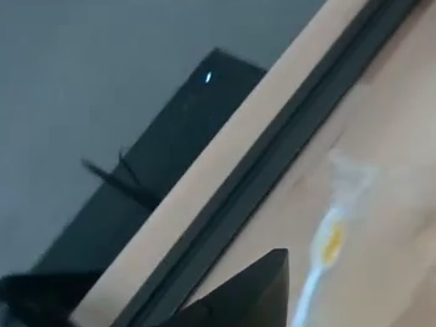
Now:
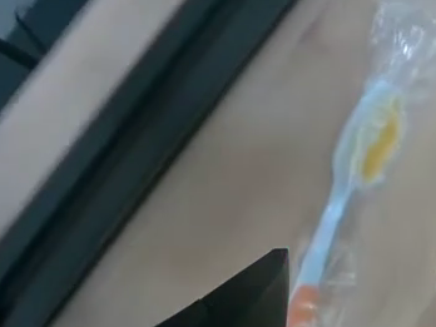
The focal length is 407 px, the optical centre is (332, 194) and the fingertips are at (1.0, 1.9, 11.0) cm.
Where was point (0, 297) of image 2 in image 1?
out of view
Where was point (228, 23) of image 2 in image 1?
[252, 182]
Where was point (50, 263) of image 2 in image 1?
[151, 316]
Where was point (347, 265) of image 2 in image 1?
[319, 317]
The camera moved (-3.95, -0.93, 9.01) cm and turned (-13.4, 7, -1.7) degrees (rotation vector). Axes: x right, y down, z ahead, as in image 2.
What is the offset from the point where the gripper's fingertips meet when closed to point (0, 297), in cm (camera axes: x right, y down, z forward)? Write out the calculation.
Match in image 1: out of view, so can't triangulate
Estimated depth ≈ 10.6 cm
Right of the camera ≈ -8.8 cm
Down from the camera ≈ 2.7 cm
Offset = (right, down, depth) − fingertips = (-8.8, 2.7, 10.6) − (1.0, 1.9, 11.0) = (-9.8, 0.8, -0.4) cm
Between the fingers? no
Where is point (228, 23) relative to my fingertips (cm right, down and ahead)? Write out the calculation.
Match in image 1: (252, 182)
Lens distortion: small
Corrected for the turn = (252, 182) rotated by (13.4, -7, 1.7) degrees = (196, 79)
Shift in y = 79 − 23 = 56 px
Pixels from centre = 79 − 194 = -115 px
Depth = (focal length × move down − pixels from centre × move ahead) ÷ shift = (407 × (-0.93) − (-115) × 9.01) ÷ 56 = (-378.51 − (-1036.15)) ÷ 56 = 657.64 ÷ 56 = 11.7 cm
Right of the camera = (x − centre x) × depth ÷ focal length = (228 − 332) × 11.7 ÷ 407 = -3.0 cm
Down from the camera = (y − centre y) × depth ÷ focal length = (23 − 194) × 11.7 ÷ 407 = -4.9 cm
Offset = (right, down, depth) − fingertips = (-3.0, -4.9, 11.7) − (1.0, 1.9, 11.0) = (-4.0, -6.8, 0.7) cm
Between the fingers? no
